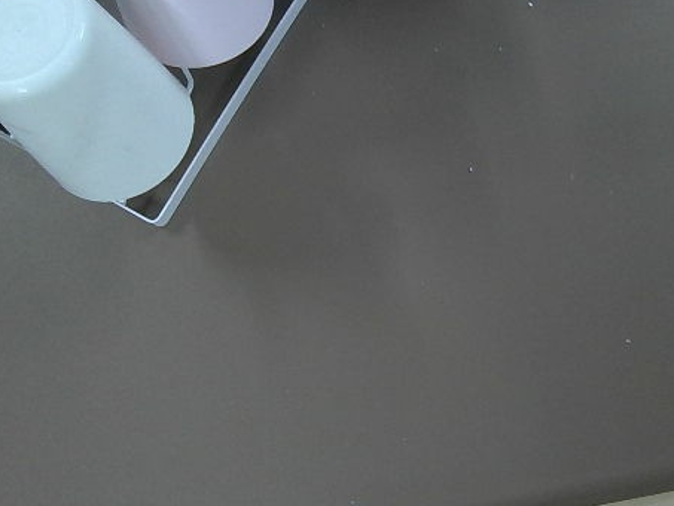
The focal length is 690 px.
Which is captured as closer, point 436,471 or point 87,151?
point 87,151

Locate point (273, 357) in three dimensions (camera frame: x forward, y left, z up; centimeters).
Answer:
(40.4, 3.7, -6.1)

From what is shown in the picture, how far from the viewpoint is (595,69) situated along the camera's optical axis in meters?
0.411

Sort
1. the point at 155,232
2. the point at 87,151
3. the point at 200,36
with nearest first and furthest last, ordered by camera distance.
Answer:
the point at 87,151 < the point at 200,36 < the point at 155,232

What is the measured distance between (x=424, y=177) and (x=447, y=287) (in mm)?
67

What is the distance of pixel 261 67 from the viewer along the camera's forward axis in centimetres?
42.7

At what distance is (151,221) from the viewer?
41.0 centimetres

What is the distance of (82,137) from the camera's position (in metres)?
0.290

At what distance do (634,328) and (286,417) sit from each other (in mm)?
206

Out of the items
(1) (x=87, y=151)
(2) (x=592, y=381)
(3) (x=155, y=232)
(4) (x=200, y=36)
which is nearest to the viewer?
(1) (x=87, y=151)

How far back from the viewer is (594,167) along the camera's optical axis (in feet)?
1.325

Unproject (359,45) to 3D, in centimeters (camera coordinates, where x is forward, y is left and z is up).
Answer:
(42.5, -1.4, 12.8)

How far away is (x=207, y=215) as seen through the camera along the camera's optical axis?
418 millimetres

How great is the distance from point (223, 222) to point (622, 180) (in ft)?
0.781

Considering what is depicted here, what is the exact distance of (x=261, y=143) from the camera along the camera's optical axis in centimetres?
42.2

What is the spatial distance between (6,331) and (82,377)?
54 millimetres

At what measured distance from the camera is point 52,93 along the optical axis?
0.267m

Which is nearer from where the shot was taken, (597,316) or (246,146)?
(597,316)

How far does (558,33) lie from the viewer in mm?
416

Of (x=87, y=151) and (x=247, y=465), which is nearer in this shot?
(x=87, y=151)

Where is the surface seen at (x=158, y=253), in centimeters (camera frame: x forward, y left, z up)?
(41.8, 10.6, 0.0)

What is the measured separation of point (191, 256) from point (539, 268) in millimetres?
205

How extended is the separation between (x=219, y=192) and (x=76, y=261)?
0.094 meters
